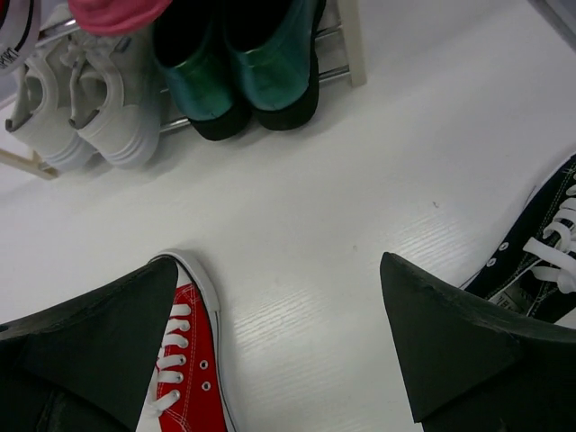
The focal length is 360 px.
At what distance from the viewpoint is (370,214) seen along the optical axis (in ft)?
1.218

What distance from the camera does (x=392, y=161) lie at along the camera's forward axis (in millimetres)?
378

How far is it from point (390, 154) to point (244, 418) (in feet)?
1.023

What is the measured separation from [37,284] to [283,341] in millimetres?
349

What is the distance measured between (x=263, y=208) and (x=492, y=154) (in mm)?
245

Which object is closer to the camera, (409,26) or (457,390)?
(457,390)

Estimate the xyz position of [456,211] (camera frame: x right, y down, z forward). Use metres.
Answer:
(0.164, -0.007, 0.349)

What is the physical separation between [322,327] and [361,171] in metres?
0.168

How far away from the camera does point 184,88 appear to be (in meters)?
0.338

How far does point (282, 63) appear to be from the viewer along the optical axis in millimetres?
316

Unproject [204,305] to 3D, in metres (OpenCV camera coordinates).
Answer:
(-0.088, 0.090, 0.366)

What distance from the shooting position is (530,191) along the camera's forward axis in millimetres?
335

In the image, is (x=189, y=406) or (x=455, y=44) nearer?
(x=189, y=406)

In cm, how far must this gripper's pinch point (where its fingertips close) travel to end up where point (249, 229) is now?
25.8

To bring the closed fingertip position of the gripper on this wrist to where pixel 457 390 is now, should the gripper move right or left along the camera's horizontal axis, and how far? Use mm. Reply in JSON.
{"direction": "right", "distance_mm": 44}

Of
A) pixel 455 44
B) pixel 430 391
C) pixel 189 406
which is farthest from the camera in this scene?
pixel 455 44

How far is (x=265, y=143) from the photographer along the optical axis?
0.426 meters

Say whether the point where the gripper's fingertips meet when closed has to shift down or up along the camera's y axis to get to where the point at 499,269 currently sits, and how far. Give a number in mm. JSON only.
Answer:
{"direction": "down", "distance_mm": 21}

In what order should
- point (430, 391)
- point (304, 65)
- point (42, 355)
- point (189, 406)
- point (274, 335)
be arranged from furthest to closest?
point (274, 335) > point (304, 65) > point (189, 406) > point (430, 391) > point (42, 355)

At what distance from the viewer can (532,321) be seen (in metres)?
0.080

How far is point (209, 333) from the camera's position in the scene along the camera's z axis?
355 mm

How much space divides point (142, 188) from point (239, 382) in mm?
268

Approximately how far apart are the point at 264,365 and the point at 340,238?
153 millimetres

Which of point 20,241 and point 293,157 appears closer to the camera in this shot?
point 293,157

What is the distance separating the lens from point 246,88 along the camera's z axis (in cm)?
33.8

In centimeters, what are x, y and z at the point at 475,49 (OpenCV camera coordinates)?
(20.2, -18.5, 38.4)

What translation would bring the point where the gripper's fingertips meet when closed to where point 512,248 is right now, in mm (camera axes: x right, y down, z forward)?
(185, 5, 136)
